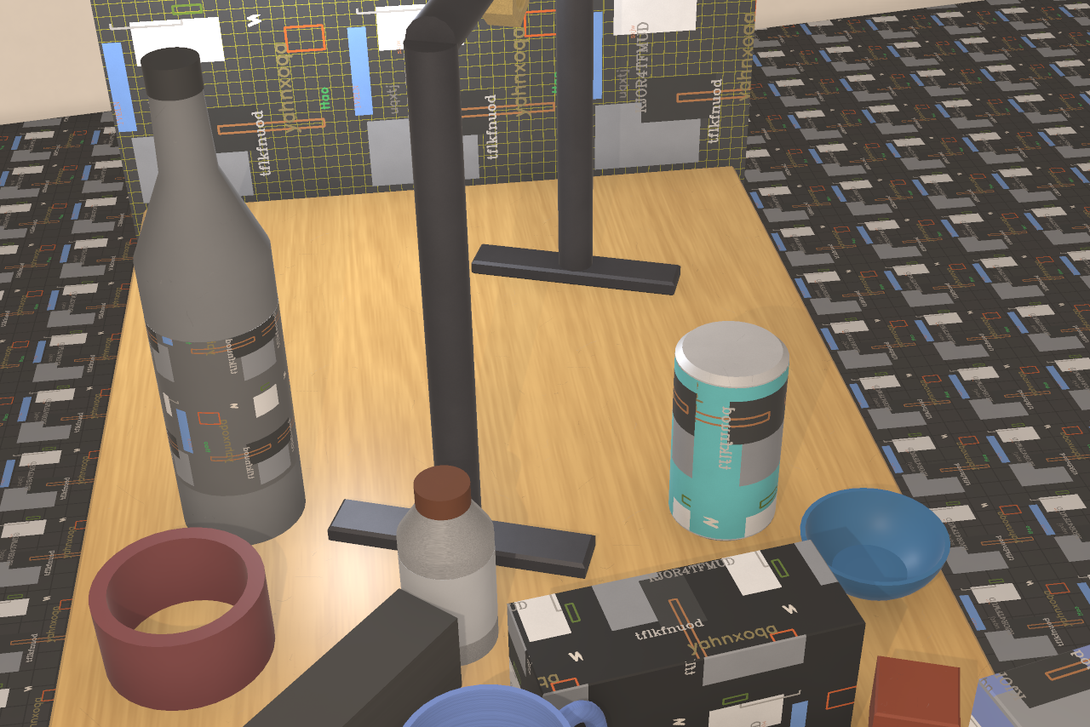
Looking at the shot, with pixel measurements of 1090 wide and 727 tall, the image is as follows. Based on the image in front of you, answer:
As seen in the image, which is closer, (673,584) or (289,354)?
(673,584)

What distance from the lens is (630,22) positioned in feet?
4.029

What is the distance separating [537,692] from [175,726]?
0.717 feet

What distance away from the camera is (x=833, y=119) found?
3503mm

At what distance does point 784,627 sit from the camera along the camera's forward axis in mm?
722

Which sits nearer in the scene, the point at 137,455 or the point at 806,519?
the point at 806,519

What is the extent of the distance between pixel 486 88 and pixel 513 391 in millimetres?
322

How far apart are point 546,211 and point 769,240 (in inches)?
7.40

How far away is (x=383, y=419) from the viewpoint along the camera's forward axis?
101.7 centimetres

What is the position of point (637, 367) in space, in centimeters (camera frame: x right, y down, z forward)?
(6.6, 0.3, 106.3)

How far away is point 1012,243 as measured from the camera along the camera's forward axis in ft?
9.902

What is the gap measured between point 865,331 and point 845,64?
4.036ft

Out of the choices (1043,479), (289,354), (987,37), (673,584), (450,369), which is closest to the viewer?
(673,584)

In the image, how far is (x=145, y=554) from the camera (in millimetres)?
841

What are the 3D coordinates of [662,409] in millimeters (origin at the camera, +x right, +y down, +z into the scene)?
(80, 31, 1022)

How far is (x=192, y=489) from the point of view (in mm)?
895

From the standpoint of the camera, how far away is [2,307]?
2875mm
